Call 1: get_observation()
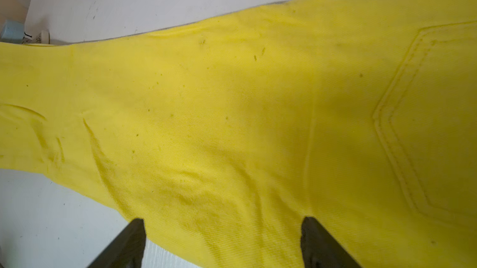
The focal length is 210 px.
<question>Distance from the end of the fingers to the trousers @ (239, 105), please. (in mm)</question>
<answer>124 mm</answer>
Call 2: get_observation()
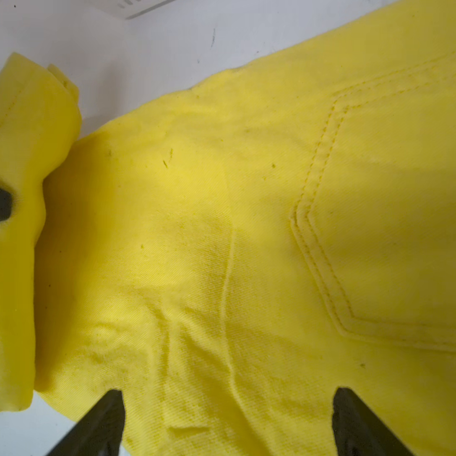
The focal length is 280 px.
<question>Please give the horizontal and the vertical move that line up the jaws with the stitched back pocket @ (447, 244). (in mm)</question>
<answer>94 mm right, 36 mm up</answer>
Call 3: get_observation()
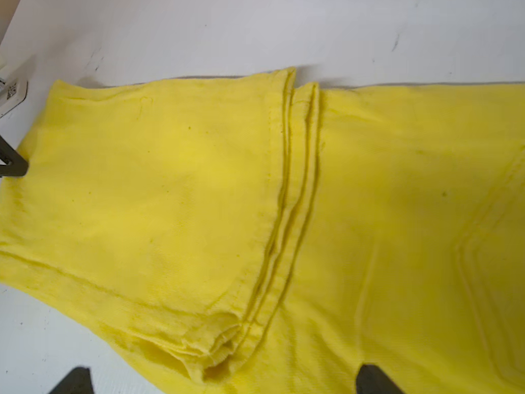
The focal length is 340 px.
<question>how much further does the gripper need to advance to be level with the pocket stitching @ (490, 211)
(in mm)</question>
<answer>104 mm</answer>
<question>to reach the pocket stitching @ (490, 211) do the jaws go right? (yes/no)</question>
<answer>yes</answer>
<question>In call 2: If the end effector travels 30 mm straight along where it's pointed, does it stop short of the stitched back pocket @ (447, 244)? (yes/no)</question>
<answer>yes</answer>
